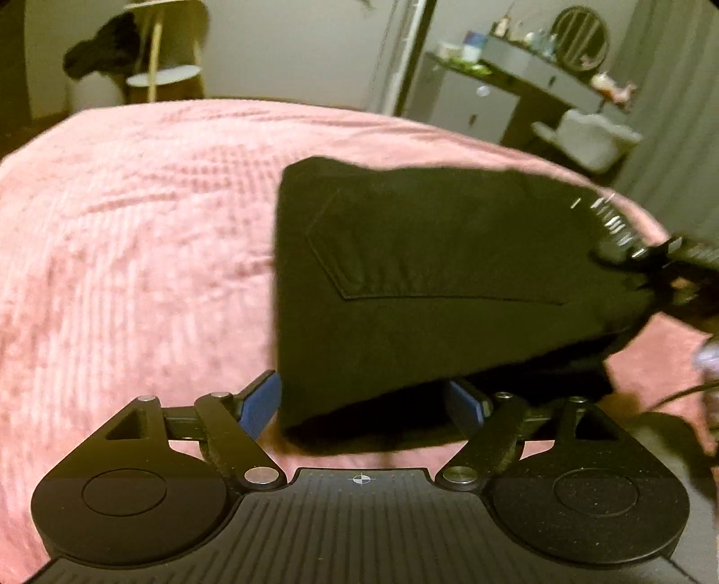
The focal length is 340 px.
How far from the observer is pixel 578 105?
48.92 inches

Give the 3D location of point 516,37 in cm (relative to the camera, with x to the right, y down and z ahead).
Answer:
(83.8, -136.7, 122.0)

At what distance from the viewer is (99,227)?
25.9 cm

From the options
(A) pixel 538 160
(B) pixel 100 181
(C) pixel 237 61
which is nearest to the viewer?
(B) pixel 100 181

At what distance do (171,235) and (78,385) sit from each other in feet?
0.530

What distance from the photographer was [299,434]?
0.179 metres

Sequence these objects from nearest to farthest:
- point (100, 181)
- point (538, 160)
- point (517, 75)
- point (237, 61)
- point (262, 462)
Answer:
point (262, 462) → point (100, 181) → point (538, 160) → point (517, 75) → point (237, 61)

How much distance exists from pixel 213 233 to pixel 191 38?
1.724 m

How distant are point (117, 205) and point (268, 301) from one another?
21.4 centimetres

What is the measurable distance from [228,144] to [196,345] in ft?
0.965

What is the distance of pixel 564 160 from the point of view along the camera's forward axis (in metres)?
1.404

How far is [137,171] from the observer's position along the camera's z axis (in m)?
0.319

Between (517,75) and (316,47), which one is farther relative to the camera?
(316,47)

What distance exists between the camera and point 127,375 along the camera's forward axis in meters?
0.191

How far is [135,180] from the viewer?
1.013ft

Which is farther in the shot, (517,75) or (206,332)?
(517,75)

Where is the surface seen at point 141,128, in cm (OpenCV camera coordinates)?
(-32.6, -25.4, 38.0)

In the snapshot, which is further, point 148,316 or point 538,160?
point 538,160

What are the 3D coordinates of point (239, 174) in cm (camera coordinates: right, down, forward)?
(-13.4, -13.9, 34.7)

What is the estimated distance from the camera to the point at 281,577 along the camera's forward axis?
0.118ft

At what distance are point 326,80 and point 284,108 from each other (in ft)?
4.524

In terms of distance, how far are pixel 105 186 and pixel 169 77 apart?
1427 millimetres

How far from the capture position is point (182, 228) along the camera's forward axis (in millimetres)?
284
